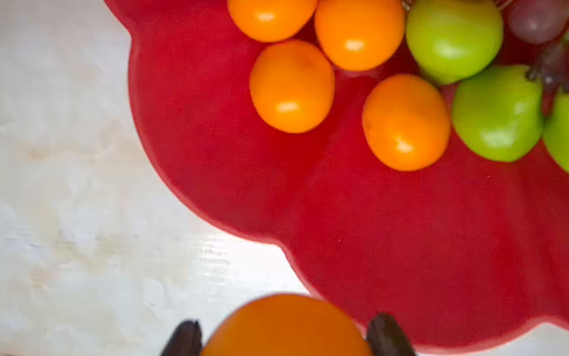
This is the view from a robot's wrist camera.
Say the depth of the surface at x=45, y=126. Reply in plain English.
The camera is 0.26 m from the surface at x=45, y=126.
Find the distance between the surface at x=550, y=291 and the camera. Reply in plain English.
Its depth is about 0.17 m.
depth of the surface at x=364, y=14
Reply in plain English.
That's 0.16 m.
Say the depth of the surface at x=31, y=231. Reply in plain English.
Depth: 0.29 m.
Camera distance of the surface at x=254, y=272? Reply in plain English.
0.25 m.
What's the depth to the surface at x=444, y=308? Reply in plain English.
0.18 m.
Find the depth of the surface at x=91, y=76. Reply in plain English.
Around 0.24 m.
